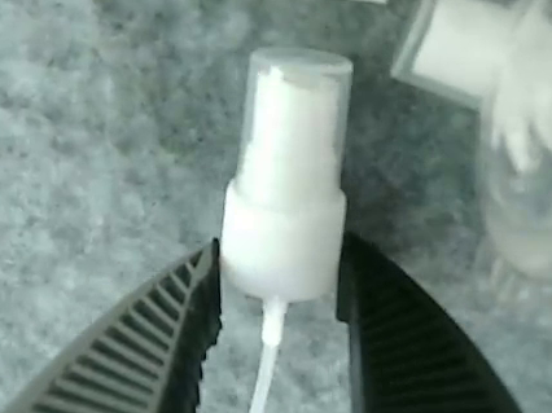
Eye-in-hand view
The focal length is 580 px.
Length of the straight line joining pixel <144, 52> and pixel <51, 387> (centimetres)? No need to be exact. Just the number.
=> 7
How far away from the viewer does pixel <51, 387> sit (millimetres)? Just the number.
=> 90
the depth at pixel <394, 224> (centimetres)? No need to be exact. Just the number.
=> 13
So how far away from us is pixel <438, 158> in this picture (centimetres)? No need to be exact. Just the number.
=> 12
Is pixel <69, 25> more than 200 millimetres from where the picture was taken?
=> No
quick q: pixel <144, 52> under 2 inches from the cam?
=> No
